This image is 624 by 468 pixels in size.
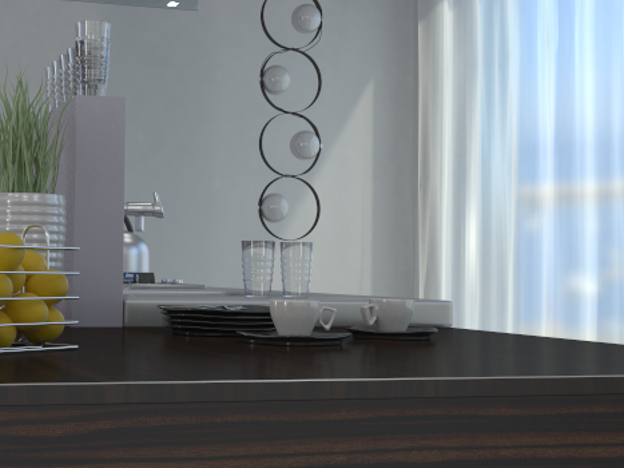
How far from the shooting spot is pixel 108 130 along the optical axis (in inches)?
89.4

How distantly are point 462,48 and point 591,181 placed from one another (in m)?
1.43

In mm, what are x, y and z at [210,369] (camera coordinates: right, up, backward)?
(-115, -153, -1332)

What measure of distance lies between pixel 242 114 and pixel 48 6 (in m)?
1.61

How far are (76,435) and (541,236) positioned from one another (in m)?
5.09

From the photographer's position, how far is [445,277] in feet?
22.1

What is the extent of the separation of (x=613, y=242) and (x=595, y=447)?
13.9 ft

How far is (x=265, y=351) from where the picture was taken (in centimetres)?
167

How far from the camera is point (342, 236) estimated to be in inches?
282

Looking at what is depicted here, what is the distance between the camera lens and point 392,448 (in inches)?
50.4

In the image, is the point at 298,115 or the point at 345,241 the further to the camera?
the point at 345,241

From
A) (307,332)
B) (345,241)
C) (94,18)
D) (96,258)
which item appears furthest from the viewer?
(345,241)

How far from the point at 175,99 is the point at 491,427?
5615mm

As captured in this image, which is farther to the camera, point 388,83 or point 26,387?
point 388,83

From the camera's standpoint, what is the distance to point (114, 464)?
1.16 m

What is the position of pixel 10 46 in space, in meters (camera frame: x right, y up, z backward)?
(-1.44, 0.90, -5.54)

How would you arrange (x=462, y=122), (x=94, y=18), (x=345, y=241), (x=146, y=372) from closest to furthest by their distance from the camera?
(x=146, y=372) < (x=94, y=18) < (x=462, y=122) < (x=345, y=241)

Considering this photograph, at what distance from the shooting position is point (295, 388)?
123 cm

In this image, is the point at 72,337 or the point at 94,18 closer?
the point at 72,337

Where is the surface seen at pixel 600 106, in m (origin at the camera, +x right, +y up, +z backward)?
(1.30, 0.58, -5.57)

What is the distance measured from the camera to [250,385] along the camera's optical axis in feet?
3.98

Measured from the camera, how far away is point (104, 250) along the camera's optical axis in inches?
89.0

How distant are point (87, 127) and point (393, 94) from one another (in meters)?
5.20
